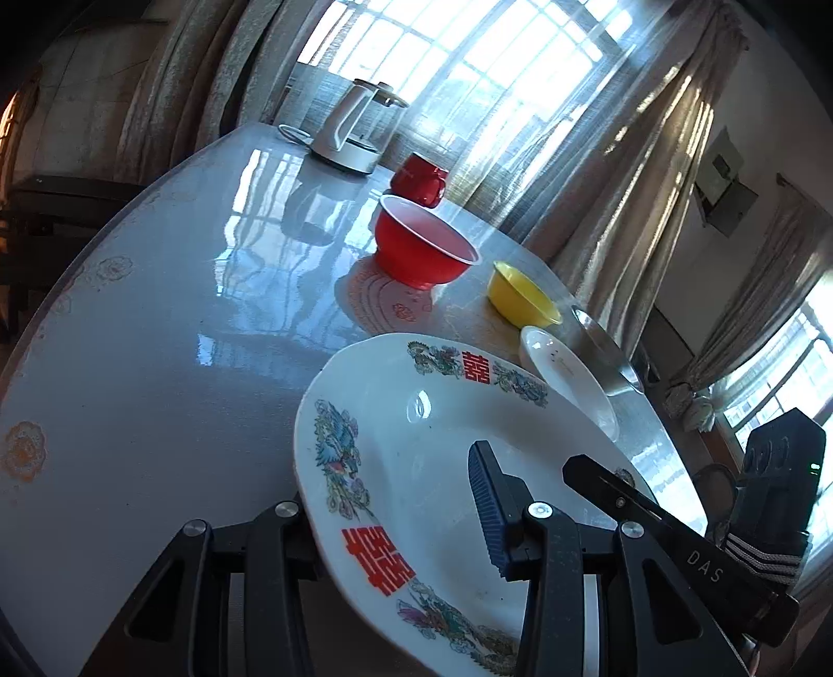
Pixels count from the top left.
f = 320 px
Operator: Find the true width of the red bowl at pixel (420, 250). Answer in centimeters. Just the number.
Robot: 8.9
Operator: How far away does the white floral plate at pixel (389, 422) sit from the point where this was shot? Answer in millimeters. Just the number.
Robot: 144
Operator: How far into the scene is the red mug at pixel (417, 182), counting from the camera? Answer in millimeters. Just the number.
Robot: 503
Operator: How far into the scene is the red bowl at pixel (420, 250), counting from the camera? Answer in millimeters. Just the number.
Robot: 256
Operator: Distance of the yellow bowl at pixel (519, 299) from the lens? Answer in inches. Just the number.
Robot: 13.7
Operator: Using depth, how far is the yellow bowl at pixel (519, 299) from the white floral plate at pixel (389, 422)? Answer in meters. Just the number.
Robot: 0.264
